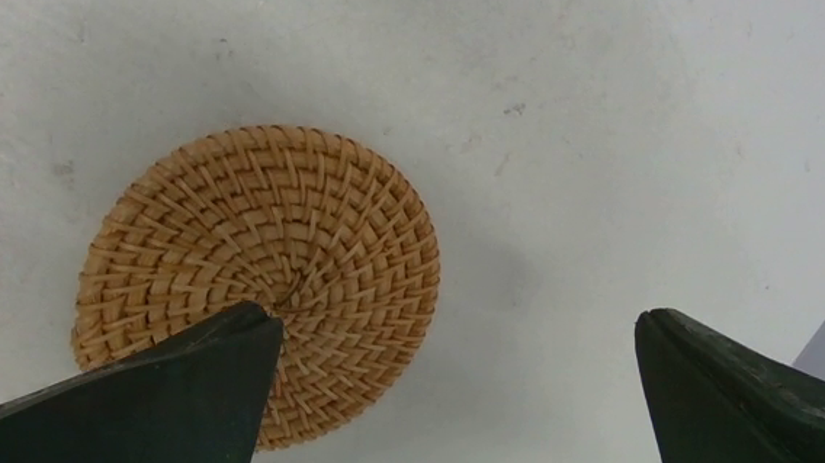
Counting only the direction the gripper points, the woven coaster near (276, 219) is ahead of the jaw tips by 0.030 metres.
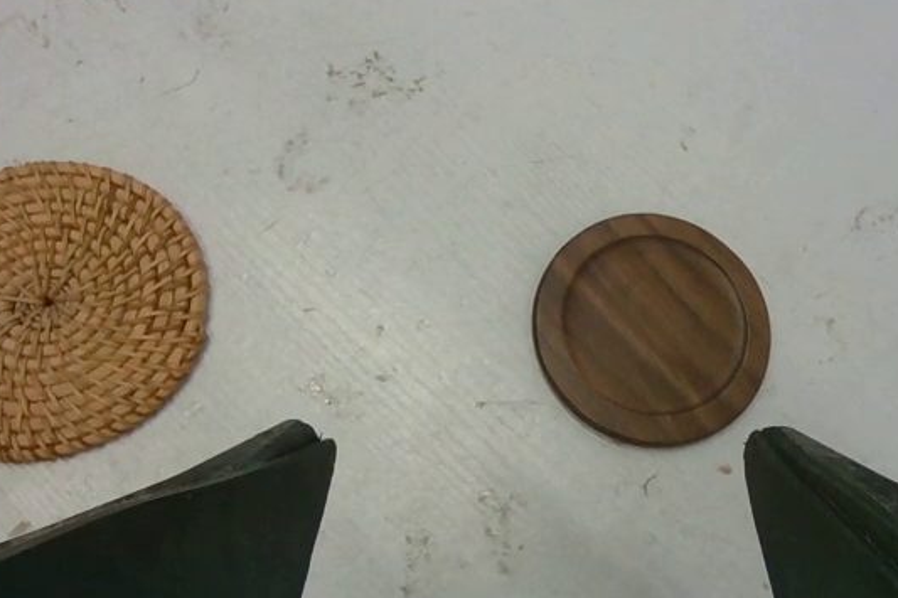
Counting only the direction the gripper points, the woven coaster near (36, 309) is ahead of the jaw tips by 0.087 metres.
